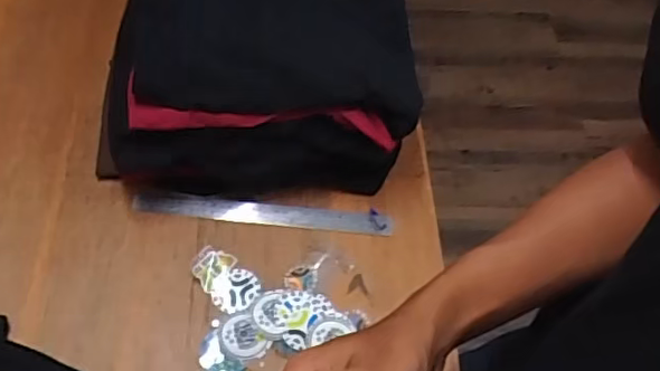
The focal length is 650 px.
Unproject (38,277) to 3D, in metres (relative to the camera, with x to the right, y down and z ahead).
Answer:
(-0.338, 0.107, 0.756)

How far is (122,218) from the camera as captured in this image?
80.3cm

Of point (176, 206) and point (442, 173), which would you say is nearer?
point (176, 206)

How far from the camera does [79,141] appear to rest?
2.809 ft

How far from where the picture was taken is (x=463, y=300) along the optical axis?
1.385ft

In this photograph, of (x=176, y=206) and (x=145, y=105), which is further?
(x=176, y=206)

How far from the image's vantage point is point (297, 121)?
2.439 feet

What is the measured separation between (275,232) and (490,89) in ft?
4.563

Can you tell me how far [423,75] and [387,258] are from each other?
128.9 cm

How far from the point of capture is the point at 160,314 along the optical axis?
746 mm

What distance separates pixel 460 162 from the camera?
184.1 centimetres

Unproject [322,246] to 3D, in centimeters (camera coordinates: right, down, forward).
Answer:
(-0.9, 7.5, 80.7)

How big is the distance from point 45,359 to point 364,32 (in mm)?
566

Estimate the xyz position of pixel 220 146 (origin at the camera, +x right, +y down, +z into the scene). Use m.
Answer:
(-0.125, -0.044, 0.750)

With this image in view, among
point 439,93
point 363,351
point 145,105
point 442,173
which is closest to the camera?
point 363,351

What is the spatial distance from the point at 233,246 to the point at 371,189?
19.9 centimetres

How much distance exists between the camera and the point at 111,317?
736 millimetres

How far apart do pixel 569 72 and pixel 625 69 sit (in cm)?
17.6

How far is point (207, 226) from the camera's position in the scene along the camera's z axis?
2.647ft

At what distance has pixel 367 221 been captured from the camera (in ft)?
2.729

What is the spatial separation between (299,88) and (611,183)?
37.2cm

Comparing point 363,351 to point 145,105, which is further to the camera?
point 145,105

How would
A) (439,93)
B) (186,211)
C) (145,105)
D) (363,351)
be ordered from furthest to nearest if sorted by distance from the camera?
(439,93)
(186,211)
(145,105)
(363,351)
